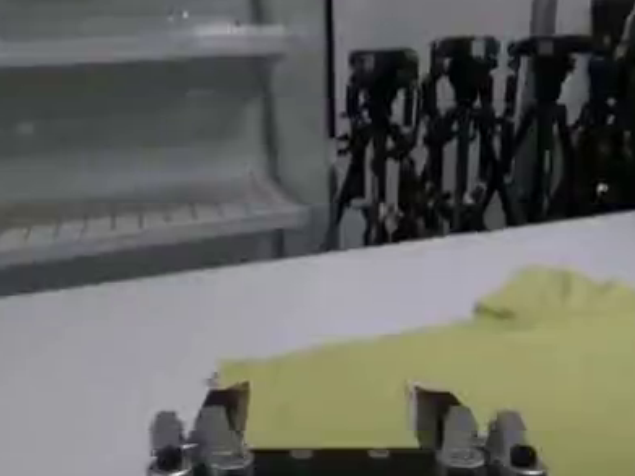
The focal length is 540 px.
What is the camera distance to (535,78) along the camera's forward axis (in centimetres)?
153.7

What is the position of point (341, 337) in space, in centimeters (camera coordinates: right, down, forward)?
(2.3, 9.7, 51.9)

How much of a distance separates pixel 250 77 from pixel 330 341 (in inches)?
42.37

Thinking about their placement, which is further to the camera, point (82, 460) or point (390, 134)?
point (390, 134)

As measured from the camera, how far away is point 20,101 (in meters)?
1.272

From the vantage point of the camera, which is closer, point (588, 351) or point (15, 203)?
point (588, 351)

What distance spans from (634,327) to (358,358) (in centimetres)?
26.2

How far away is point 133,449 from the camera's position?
1.213ft

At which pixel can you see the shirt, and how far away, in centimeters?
[621,369], 43.7 centimeters

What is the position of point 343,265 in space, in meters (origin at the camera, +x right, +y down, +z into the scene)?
(0.032, 0.036, 0.688)

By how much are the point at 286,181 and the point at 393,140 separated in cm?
27.7

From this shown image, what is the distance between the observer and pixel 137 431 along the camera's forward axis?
389 mm

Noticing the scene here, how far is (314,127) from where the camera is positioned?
1114mm

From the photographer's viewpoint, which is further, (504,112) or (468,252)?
(504,112)

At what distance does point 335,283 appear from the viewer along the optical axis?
2.081 ft

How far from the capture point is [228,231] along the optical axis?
1.151m

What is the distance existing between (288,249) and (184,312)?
3.181ft

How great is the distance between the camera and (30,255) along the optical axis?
102.9 centimetres
